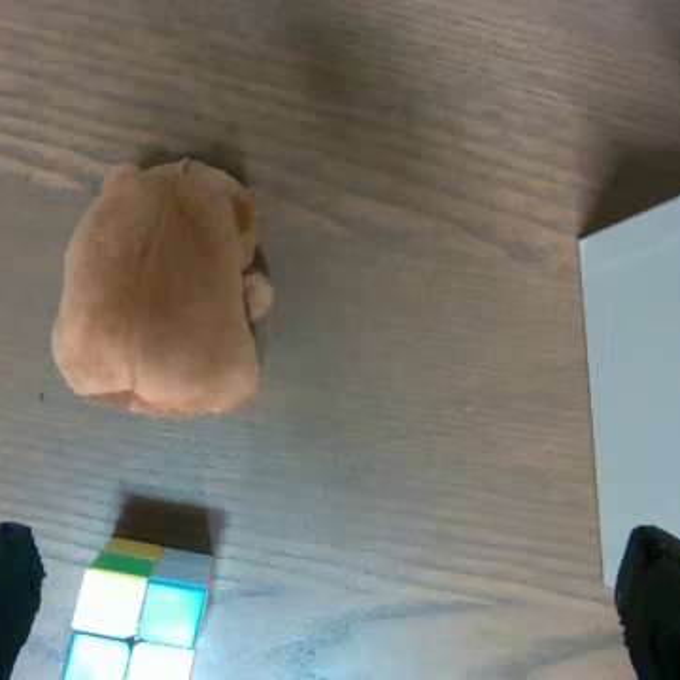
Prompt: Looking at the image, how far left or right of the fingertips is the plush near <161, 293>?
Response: 5.8 cm left

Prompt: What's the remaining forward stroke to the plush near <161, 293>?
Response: 14.0 cm

